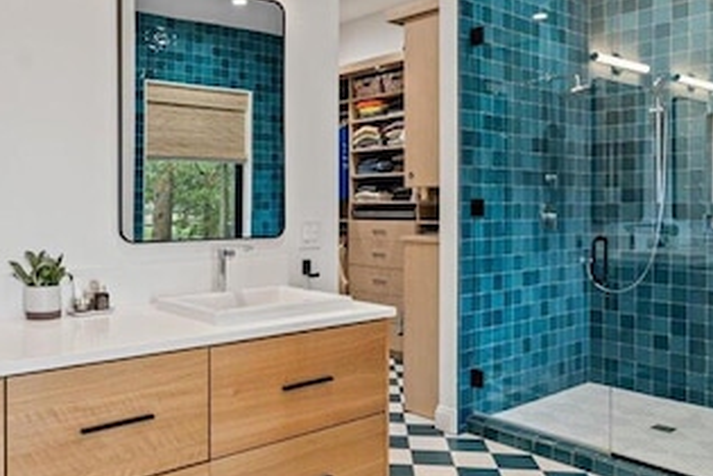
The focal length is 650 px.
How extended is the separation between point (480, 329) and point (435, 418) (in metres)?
0.53

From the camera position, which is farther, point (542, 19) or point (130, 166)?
point (542, 19)

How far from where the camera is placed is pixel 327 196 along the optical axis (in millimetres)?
2778

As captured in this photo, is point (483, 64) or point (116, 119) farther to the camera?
point (483, 64)

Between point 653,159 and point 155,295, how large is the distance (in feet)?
9.15

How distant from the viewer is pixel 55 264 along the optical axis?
1.93 meters

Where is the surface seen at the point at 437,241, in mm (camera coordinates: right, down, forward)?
(410, 11, 3489)

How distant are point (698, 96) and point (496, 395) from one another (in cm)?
188

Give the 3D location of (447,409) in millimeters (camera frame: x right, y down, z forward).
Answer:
(441, 864, 3431)

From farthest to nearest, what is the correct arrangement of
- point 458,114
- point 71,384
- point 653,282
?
point 653,282
point 458,114
point 71,384

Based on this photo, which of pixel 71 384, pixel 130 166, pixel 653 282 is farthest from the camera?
pixel 653 282

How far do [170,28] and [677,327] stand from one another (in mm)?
3169

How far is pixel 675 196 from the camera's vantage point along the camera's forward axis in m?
3.65

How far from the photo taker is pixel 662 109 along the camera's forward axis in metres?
3.63

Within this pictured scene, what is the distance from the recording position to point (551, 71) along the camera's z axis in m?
3.72

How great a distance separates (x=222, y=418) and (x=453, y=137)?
2002 mm

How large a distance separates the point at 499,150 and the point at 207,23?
1.76 m

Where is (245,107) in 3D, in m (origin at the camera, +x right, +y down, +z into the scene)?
(-0.45, -0.52, 2.51)

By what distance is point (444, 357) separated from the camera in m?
3.43

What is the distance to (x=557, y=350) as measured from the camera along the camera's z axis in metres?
3.91

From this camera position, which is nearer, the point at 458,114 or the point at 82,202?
the point at 82,202

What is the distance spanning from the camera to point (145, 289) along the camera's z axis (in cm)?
224

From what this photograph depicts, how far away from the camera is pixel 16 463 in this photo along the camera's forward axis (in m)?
1.42
